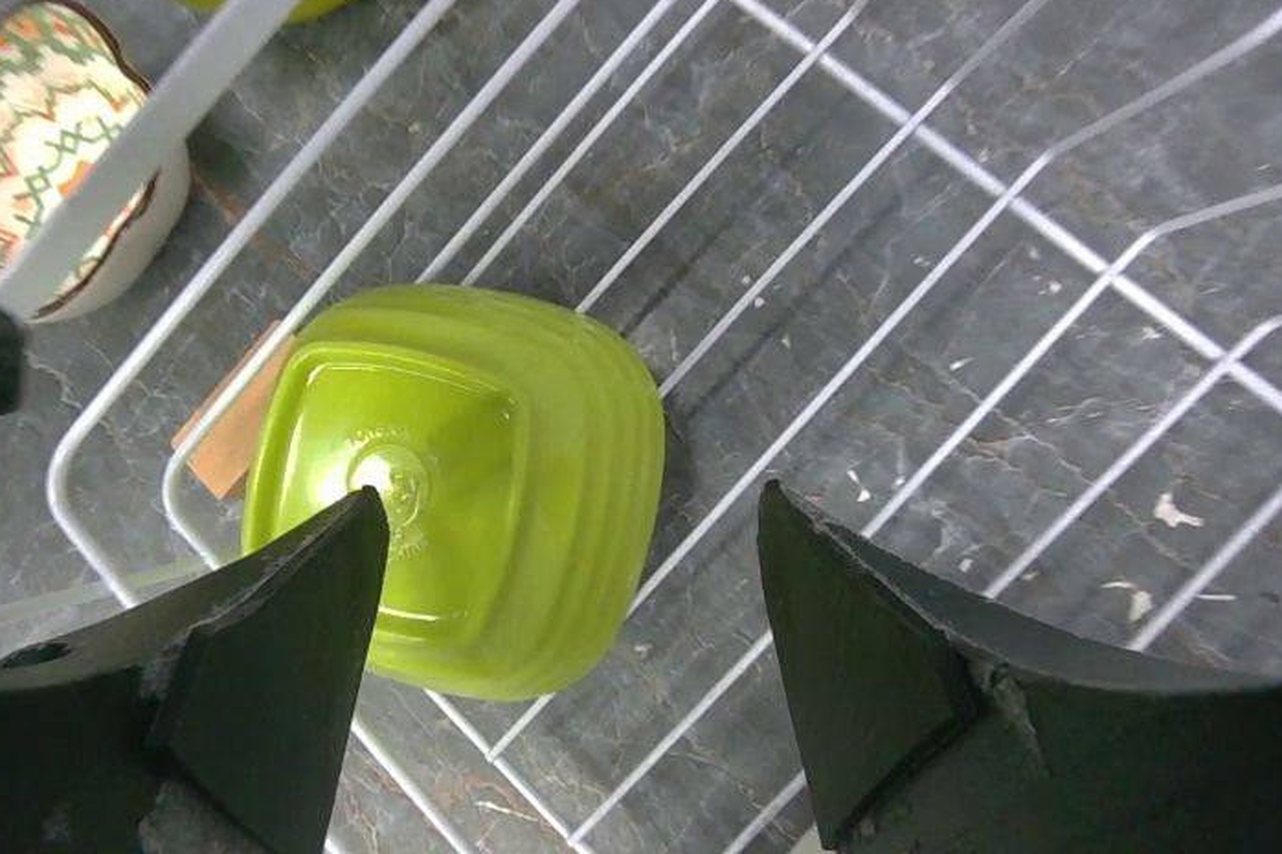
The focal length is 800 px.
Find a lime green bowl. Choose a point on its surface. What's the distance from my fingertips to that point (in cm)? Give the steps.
Where the fingertips would meet: pixel (569, 505), depth ≈ 15.0 cm
Lime green bowl: pixel (465, 399), depth ≈ 16.2 cm
Ahead = object depth − fingertip depth = 16.2 − 15.0 = 1.2 cm
Right of the fingertips ≈ -2.1 cm
Down from the fingertips ≈ -2.0 cm
Straight-line distance = √(ahead² + right² + down²) = √(1.2² + (-2.1)² + (-2.0)²) = 3.1 cm
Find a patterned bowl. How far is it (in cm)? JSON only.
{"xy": [0, 138], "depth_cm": 26.3}
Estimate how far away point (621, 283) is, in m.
0.23
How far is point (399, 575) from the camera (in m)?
0.16
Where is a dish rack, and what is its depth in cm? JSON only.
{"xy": [1001, 427], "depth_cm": 21.0}
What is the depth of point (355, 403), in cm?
16.8
